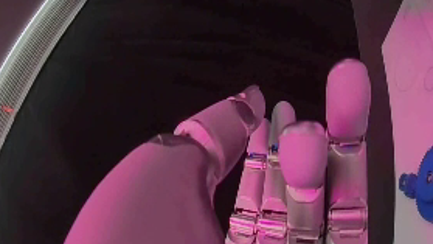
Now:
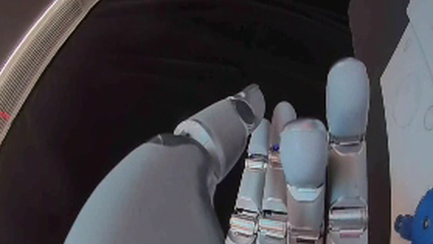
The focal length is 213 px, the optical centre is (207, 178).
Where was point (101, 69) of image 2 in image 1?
[103, 55]
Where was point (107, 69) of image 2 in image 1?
[109, 54]
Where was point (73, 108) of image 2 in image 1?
[76, 95]
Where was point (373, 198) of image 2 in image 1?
[377, 162]
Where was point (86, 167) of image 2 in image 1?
[91, 152]
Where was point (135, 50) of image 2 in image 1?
[136, 34]
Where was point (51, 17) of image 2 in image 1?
[50, 9]
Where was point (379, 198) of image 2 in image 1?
[383, 161]
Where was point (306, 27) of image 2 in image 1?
[306, 2]
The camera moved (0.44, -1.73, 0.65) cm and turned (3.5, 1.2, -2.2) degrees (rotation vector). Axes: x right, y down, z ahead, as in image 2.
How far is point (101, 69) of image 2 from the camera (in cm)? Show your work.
Match in image 1: (103, 55)
Lens distortion: too large to triangulate
Estimated depth ~ 90.0 cm
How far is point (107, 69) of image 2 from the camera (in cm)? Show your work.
Match in image 1: (109, 54)
Lens distortion: too large to triangulate
Estimated depth ~ 89.4 cm
